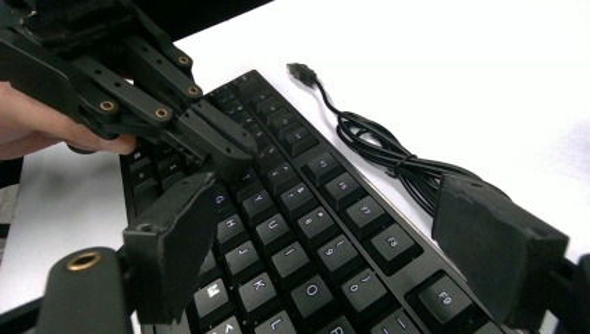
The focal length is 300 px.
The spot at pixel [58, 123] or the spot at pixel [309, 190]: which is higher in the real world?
The spot at pixel [58, 123].
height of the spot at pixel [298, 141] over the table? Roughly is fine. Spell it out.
Twenty-three millimetres.
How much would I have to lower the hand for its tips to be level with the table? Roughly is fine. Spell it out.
Fifty-eight millimetres.
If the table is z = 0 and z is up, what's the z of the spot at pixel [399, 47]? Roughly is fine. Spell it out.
Zero millimetres.
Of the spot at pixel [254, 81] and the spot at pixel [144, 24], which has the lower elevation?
The spot at pixel [254, 81].
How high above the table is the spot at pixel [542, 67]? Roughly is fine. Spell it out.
Zero millimetres.
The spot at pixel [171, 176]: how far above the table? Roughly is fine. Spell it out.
Eighteen millimetres.
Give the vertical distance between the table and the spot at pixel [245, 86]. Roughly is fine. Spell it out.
Twenty millimetres.
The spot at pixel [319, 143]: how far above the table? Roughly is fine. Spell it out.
Nineteen millimetres.
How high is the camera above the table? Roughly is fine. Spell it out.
One hundred forty-five millimetres.
